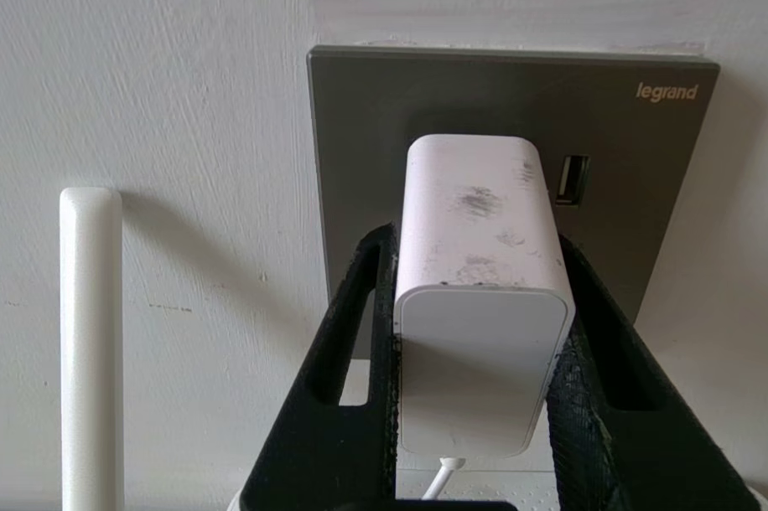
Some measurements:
Relative to the adapter, does the dark grey wall socket belong to the foreground or the background of the shot?
the background

Suppose a robot labels objects in order along a horizontal pass, and the adapter gets an earlier label than the dark grey wall socket. Did it start at the right or left?
left

Which vertical line of a 3x3 composition grid lies closer to the dark grey wall socket: right or left?
right

When painting this scene from back to front, would the dark grey wall socket be painted after the adapter?
no

